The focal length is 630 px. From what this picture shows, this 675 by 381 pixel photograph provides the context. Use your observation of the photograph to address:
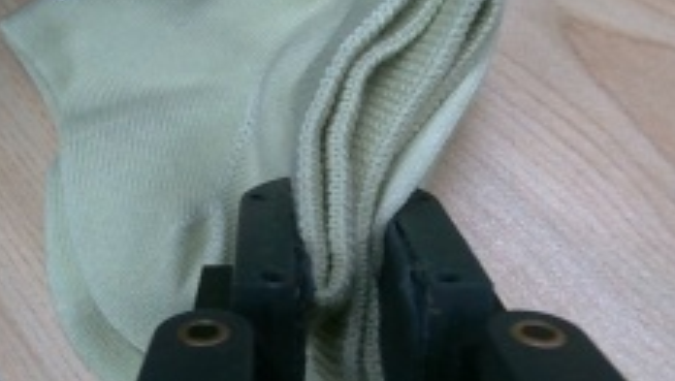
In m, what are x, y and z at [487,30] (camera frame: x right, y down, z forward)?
(0.019, -0.021, 0.085)

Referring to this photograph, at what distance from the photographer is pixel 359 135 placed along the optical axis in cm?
8.5

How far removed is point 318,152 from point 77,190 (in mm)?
45

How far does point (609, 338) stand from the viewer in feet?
0.36

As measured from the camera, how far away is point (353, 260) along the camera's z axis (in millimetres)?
82

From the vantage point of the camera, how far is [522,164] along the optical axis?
0.12 m

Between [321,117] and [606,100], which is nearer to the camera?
[321,117]

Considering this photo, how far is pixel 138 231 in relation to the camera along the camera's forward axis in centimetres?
9.9

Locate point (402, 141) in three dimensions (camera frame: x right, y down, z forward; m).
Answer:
(0.008, -0.007, 0.085)

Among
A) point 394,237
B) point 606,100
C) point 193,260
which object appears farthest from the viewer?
point 606,100

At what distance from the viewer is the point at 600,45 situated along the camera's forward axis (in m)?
0.12

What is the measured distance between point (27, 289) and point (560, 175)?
106 millimetres

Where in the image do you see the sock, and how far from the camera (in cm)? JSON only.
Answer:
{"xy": [176, 91], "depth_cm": 10.8}

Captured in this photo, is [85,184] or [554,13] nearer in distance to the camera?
[85,184]

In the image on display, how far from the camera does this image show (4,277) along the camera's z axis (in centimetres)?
12.5

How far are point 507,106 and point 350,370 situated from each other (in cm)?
6.1

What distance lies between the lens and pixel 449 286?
0.07 metres

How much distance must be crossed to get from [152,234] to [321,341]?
33 mm
